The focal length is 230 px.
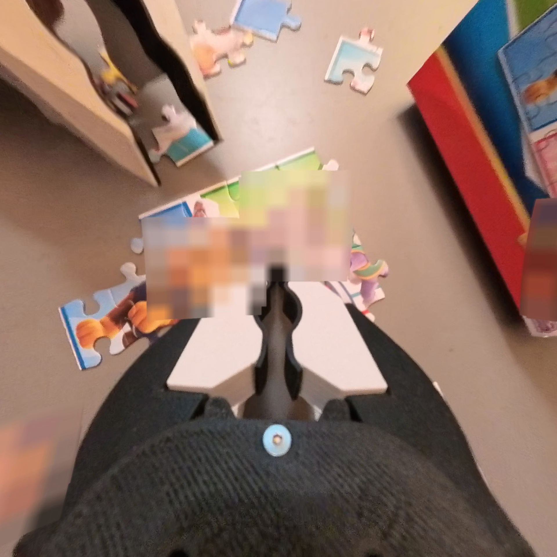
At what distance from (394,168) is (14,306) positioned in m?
0.271

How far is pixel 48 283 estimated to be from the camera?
15.3cm

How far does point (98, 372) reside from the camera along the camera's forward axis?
0.485 ft

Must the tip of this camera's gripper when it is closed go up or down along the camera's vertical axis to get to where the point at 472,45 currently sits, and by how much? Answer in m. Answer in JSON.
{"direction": "up", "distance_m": 0.109}

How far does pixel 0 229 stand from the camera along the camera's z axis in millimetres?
155

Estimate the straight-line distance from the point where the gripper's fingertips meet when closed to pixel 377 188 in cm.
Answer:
8.6

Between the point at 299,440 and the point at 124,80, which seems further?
the point at 124,80

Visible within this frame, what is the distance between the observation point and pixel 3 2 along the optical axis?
0.077 metres

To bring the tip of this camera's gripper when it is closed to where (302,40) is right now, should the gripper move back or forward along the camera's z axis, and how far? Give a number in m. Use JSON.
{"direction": "forward", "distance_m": 0.023}

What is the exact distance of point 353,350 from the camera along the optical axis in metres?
0.075

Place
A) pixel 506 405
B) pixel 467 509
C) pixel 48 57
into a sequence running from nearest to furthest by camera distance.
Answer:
pixel 467 509 < pixel 48 57 < pixel 506 405

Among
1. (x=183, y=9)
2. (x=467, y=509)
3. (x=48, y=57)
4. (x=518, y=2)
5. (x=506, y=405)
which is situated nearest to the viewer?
(x=467, y=509)

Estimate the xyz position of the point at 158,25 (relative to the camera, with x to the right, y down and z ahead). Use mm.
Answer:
(-55, -116, 107)

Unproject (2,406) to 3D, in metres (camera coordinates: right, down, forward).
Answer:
(-0.171, 0.079, 0.144)

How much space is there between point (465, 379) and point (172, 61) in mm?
249

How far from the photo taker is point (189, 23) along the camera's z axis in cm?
17.4

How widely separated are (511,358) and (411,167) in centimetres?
14.5

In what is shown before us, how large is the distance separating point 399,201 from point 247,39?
0.165 metres

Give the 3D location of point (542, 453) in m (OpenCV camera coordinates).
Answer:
(0.168, 0.112, 0.149)

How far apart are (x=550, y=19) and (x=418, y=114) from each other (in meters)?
0.072

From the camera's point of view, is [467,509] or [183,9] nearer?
[467,509]

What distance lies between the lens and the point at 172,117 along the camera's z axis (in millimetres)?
166

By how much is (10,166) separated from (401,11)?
307 mm

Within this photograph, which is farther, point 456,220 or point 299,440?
point 456,220

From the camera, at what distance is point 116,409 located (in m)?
0.059

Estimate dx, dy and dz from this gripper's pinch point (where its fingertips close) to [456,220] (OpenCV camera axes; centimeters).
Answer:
(12.4, -2.6, 1.1)

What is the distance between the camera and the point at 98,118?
0.097 meters
